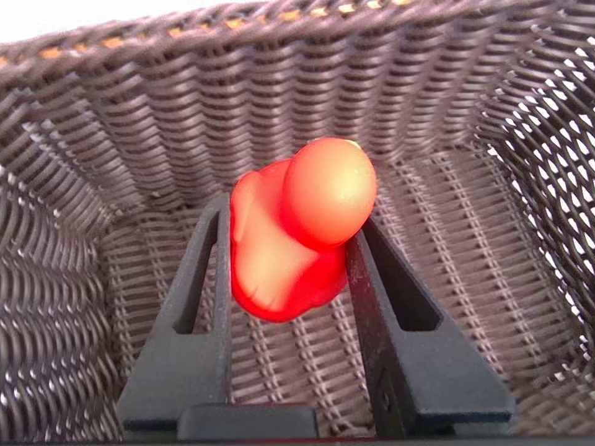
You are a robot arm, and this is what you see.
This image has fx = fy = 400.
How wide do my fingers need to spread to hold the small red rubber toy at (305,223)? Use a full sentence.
The true width of the small red rubber toy at (305,223) is 3.2 cm.

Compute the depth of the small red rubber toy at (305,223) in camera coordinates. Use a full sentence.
Looking through the camera, the small red rubber toy at (305,223) is about 9.4 cm away.

